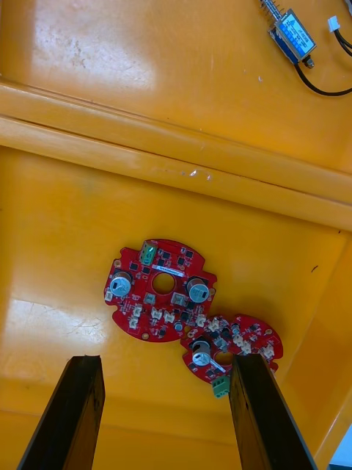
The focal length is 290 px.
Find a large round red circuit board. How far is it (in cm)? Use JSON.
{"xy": [144, 312], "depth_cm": 24.7}
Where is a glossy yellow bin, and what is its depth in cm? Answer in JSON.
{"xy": [97, 131], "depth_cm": 15.5}
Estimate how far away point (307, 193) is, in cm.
16.8
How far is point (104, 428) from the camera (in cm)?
30.1
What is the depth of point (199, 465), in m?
0.292
